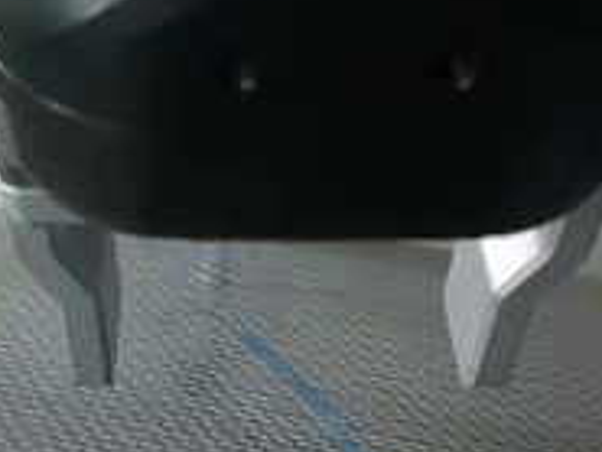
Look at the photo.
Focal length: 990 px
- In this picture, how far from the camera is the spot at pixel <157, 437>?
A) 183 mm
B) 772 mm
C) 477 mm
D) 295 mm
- B) 772 mm
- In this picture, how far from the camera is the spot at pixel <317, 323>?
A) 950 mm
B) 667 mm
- A) 950 mm
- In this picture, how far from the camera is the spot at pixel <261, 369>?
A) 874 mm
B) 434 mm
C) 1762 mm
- A) 874 mm
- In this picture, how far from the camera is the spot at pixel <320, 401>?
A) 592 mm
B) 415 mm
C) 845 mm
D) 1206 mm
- C) 845 mm
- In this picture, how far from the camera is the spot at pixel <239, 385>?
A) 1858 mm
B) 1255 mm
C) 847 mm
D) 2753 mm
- C) 847 mm
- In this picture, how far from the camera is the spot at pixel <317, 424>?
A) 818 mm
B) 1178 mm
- A) 818 mm
